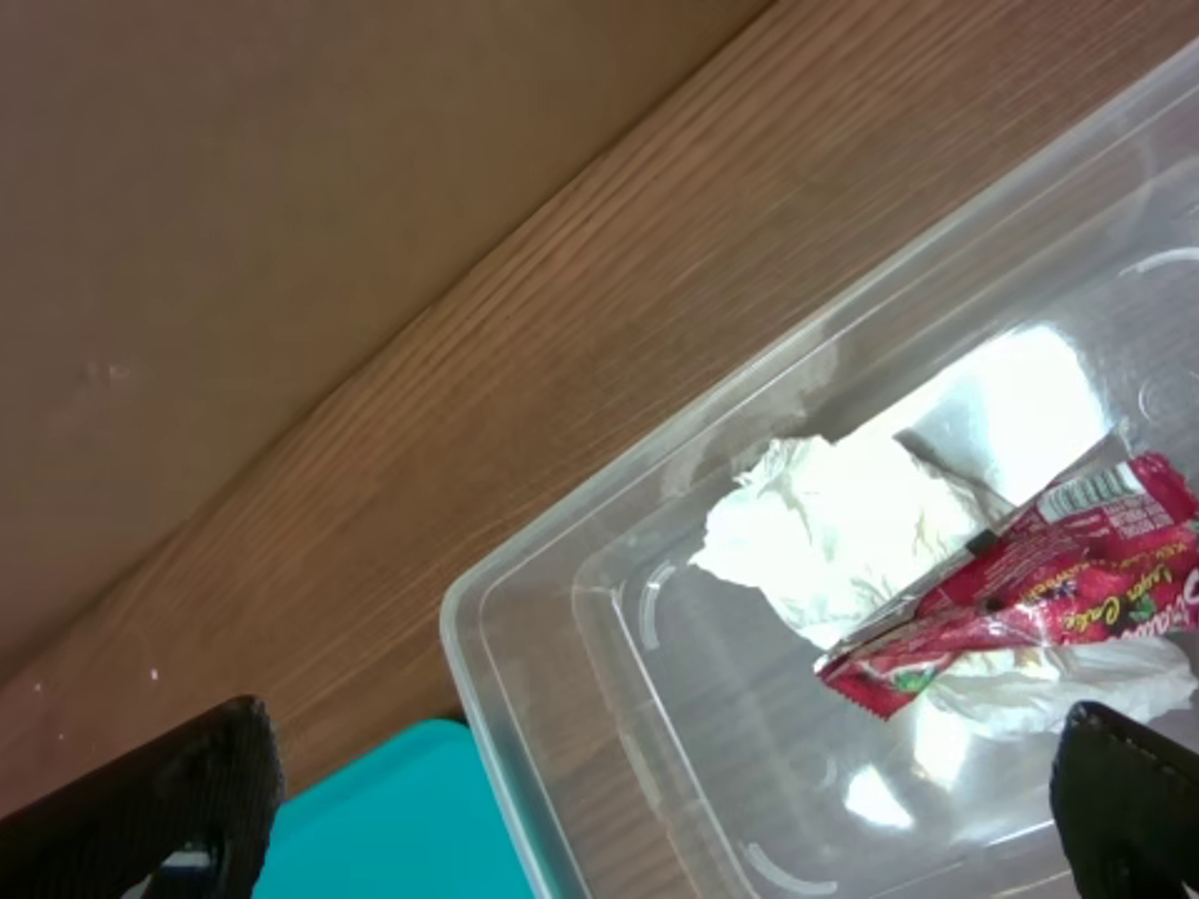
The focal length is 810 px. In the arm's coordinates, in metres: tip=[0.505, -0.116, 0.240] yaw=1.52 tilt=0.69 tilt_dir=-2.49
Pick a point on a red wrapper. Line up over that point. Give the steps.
Red wrapper: pixel (1110, 565)
Spot straight below the gripper: (940, 593)
Gap right in the picture ~ 0.049 m
Gap up in the picture ~ 0.010 m
Picture right, in the arm's axes = (cos(yaw), sin(yaw)) = (cos(1.52), sin(1.52)) = (0.051, 0.999)
Picture up, in the arm's axes = (-sin(yaw), cos(yaw)) = (-0.999, 0.051)
Move = gap right * picture right + gap up * picture up = 0.049 * (0.051, 0.999) + 0.010 * (-0.999, 0.051) = (-0.007, 0.049) m
Target = tip + move = (0.505, -0.116) + (-0.007, 0.049) = (0.498, -0.067) m
Distance to move = sqrt((-0.007)**2 + 0.049**2) = 0.049 m
Lined up already (within 0.02 m)? 0.049 >= 0.02, so no
